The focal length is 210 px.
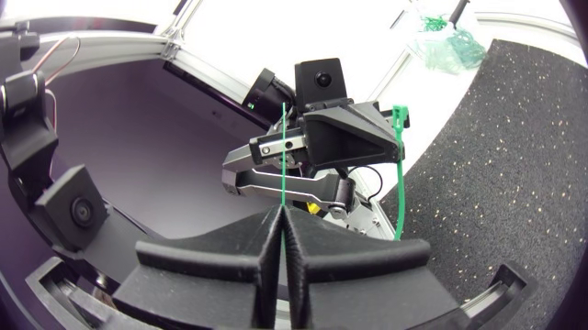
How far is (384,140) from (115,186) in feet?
4.877

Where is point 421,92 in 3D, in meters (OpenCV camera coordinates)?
(0.420, -0.194, 0.528)

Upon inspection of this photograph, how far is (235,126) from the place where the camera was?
2.751 metres

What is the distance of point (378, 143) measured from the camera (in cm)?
11.2

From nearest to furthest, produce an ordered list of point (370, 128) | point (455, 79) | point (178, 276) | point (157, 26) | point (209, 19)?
point (178, 276)
point (370, 128)
point (455, 79)
point (157, 26)
point (209, 19)

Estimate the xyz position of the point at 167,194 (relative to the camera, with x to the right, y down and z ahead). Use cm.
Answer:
(-83.2, 28.5, 129.3)

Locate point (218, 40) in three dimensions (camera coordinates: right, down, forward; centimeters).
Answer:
(-23.8, -40.5, 63.6)

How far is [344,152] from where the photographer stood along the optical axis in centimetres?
15.7

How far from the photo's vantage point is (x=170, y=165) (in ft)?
4.900

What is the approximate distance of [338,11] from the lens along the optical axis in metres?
0.604

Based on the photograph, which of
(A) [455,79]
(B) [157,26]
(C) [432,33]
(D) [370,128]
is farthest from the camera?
(B) [157,26]

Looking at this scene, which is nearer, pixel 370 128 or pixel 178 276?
pixel 178 276

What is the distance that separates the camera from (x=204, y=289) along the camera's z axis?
35mm

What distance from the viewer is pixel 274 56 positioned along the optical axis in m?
0.676

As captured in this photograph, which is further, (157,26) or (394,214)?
(157,26)

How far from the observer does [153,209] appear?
44.69 inches

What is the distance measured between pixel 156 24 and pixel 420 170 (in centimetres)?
84.7

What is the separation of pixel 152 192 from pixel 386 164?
139.4 cm

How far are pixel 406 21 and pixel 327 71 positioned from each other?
587mm

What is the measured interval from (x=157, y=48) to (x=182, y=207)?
1111mm

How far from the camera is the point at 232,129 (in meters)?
2.769

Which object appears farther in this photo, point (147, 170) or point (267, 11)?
point (147, 170)

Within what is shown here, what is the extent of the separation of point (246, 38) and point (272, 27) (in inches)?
3.84
